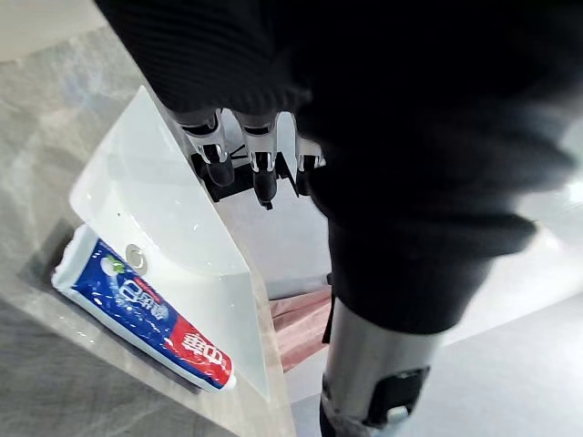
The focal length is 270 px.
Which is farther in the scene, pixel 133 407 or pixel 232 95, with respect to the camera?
pixel 133 407

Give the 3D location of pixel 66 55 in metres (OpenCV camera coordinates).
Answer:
(-0.192, -0.144, 0.220)

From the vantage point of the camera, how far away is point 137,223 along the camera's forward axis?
0.49m

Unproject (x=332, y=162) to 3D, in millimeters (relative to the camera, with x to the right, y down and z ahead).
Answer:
(7, -15, 62)

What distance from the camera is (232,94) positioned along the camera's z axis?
0.07 m

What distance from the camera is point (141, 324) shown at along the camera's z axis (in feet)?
0.57

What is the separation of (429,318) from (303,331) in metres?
1.03

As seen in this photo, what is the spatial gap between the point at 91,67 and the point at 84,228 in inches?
7.50

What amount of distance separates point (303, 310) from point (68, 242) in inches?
33.10

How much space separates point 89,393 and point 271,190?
17.3 centimetres

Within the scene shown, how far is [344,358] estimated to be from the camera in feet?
0.26

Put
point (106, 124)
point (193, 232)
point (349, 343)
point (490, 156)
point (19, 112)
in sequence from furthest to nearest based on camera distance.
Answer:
point (193, 232) > point (106, 124) > point (19, 112) > point (349, 343) > point (490, 156)

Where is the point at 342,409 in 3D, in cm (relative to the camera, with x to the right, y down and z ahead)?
(1.4, 6.0, 9.2)

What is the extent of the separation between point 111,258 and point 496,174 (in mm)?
196

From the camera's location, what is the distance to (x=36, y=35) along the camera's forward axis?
0.19 meters

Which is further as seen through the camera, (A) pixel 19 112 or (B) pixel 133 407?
(B) pixel 133 407

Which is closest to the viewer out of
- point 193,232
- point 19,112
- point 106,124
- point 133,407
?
point 19,112

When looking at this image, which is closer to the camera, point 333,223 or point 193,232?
point 333,223

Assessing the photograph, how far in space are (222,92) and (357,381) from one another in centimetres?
8.8

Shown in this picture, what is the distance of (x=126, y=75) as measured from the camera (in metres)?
0.33

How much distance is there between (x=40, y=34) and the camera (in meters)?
0.19

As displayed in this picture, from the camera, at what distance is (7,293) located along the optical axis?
4.75 inches

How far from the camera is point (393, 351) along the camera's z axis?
7.0 centimetres
